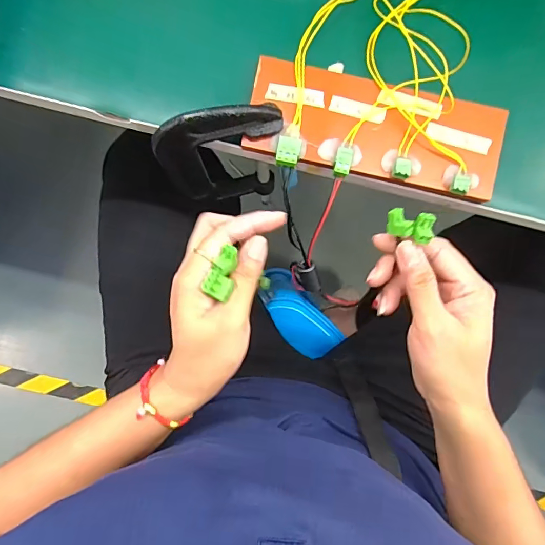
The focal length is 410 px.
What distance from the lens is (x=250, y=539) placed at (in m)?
0.205

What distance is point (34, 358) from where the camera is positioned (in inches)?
42.47

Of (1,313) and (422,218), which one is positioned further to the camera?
(1,313)

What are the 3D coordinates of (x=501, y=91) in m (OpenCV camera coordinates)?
(0.262, -0.207, 0.469)

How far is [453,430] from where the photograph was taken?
11.73 inches

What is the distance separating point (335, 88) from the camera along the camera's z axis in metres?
0.318

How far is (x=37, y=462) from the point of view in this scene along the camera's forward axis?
1.028 ft

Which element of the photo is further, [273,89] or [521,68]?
[521,68]

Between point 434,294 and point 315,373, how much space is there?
0.205m

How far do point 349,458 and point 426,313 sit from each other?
0.372 feet

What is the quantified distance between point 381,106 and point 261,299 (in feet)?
0.993

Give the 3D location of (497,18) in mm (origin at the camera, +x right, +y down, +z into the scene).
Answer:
(241, -272, 440)

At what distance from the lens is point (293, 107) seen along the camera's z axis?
1.033 feet

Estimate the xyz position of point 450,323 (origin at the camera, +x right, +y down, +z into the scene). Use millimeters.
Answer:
(124, 35, 281)

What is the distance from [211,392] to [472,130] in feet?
0.948

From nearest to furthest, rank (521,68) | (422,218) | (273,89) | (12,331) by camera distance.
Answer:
(422,218), (273,89), (521,68), (12,331)

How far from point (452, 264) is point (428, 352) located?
0.216 feet

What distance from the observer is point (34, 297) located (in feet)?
3.773

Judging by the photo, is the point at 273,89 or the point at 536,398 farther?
the point at 536,398

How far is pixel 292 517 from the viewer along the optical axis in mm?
218

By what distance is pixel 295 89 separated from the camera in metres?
0.313

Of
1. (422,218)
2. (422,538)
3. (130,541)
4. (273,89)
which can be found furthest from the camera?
(273,89)

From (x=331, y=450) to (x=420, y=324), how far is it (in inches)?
4.26
